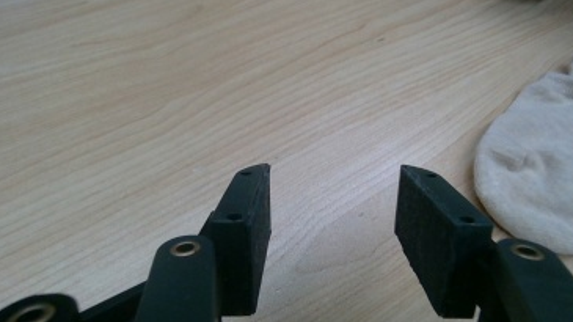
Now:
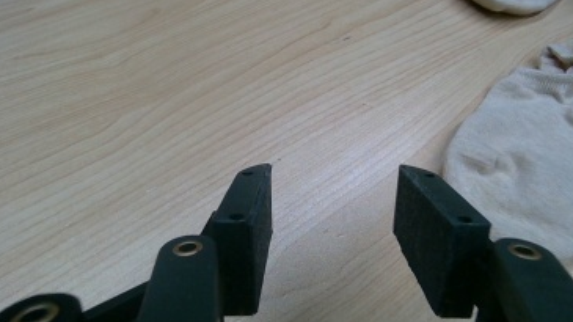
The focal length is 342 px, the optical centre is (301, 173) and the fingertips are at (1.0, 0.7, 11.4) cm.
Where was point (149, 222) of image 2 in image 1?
[197, 197]
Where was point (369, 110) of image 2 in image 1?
[403, 106]
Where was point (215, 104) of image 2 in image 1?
[257, 94]
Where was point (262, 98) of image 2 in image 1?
[301, 91]
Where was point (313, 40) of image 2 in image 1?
[348, 39]
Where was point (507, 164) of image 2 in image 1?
[536, 162]
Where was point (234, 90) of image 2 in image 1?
[274, 82]
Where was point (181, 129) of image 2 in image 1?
[224, 116]
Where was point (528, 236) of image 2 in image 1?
[555, 229]
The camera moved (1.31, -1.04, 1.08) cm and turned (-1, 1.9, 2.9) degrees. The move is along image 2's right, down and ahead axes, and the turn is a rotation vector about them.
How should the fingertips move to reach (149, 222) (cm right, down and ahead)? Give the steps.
In image 1: (197, 197)
Lens distortion: small
With the camera's turn undone = (197, 197) rotated by (1, -1.9, -2.9) degrees = (186, 197)
Shift in x = 186 − 149 = 37 px
Pixels from centre = 186 − 301 = -115 px
Depth = (focal length × move right − pixels from centre × move ahead) ÷ shift = (342 × 1.31 − (-115) × 1.08) ÷ 37 = (448.02 − (-124.2)) ÷ 37 = 572.22 ÷ 37 = 15.5 cm
Right of the camera = (x − centre x) × depth ÷ focal length = (149 − 301) × 15.5 ÷ 342 = -6.9 cm
Down from the camera = (y − centre y) × depth ÷ focal length = (222 − 173) × 15.5 ÷ 342 = 2.2 cm
From the fingertips = (right, down, depth) − fingertips = (-6.9, 2.2, 15.5) − (1.0, 0.7, 11.4) = (-7.9, 1.5, 4.1) cm
Between the fingers? no
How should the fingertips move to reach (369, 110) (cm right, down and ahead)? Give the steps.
In image 1: (403, 106)
Lens distortion: small
With the camera's turn undone = (403, 106) rotated by (1, -1.9, -2.9) degrees = (387, 96)
Shift in x = 387 − 369 = 18 px
Pixels from centre = 387 − 301 = 86 px
Depth = (focal length × move right − pixels from centre × move ahead) ÷ shift = (342 × 1.31 − 86 × 1.08) ÷ 18 = (448.02 − 92.88) ÷ 18 = 355.14 ÷ 18 = 19.7 cm
Right of the camera = (x − centre x) × depth ÷ focal length = (369 − 301) × 19.7 ÷ 342 = 3.9 cm
Down from the camera = (y − centre y) × depth ÷ focal length = (110 − 173) × 19.7 ÷ 342 = -3.6 cm
From the fingertips = (right, down, depth) − fingertips = (3.9, -3.6, 19.7) − (1.0, 0.7, 11.4) = (2.9, -4.3, 8.3) cm
Between the fingers? no
